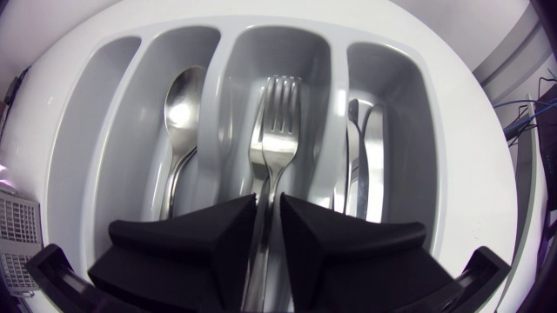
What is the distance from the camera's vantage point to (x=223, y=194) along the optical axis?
0.114 meters

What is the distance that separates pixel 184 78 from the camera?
0.129 m

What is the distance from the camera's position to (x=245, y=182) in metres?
0.130

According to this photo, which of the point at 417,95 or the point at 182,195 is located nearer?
the point at 417,95

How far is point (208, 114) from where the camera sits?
98mm

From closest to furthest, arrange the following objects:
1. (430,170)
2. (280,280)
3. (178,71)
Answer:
(430,170) < (280,280) < (178,71)

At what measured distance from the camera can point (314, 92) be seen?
4.74 inches

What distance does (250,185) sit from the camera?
0.423ft

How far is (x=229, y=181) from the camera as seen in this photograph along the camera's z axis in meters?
0.121

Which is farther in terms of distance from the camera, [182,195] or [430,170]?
[182,195]

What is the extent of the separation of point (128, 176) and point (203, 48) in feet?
0.341

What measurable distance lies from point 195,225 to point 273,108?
9.8cm

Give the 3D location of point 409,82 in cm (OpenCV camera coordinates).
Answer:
(9.4, -4.4, 10.5)

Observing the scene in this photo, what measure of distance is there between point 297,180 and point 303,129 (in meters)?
0.035

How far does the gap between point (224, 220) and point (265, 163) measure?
0.231 ft

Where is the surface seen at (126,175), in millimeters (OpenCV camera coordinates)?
(-97, 19, 107)

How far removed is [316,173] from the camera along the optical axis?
3.99 inches

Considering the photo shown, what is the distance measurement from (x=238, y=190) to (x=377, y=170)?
3.89 inches

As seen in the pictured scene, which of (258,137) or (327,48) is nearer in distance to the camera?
(327,48)

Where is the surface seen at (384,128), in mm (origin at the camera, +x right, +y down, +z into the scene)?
(88, -14, 135)

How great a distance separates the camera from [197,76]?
0.129 meters

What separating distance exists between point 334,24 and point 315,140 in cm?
7.6

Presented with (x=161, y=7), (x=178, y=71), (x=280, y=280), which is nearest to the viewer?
(x=280, y=280)
